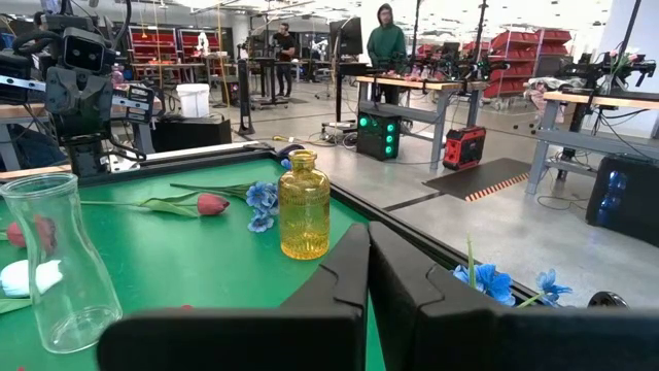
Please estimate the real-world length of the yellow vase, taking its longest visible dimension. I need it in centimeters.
13.5cm

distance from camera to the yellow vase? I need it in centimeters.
39.4cm

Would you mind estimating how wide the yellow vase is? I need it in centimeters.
6.1cm

